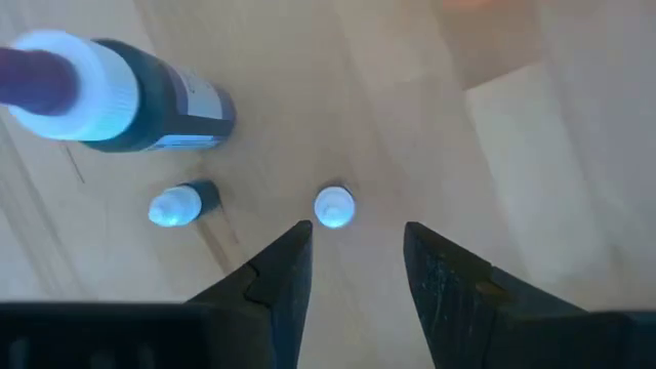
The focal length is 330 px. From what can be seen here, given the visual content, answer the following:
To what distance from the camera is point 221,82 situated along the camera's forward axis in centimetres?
17.4

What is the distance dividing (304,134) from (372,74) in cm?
4.6

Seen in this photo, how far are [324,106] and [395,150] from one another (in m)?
0.043

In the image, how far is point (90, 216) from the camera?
0.604ft

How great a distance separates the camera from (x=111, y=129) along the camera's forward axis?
0.088 m

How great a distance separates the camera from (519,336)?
0.052m

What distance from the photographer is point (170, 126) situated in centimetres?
11.0

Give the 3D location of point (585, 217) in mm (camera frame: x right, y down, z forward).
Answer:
(136, 17, 175)

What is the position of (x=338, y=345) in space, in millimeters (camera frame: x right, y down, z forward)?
(6, 90, 187)

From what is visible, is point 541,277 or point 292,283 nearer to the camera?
point 292,283

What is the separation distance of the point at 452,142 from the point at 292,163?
8.4 centimetres

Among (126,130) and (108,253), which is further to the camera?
(108,253)

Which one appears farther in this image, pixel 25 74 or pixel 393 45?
pixel 393 45

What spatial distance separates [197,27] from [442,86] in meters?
0.129

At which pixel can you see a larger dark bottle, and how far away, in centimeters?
(122,97), 8.6 centimeters

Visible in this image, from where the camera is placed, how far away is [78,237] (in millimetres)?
186

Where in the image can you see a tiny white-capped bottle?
(335,206)

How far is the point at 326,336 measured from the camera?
7.35 inches

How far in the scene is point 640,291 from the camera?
17.8cm
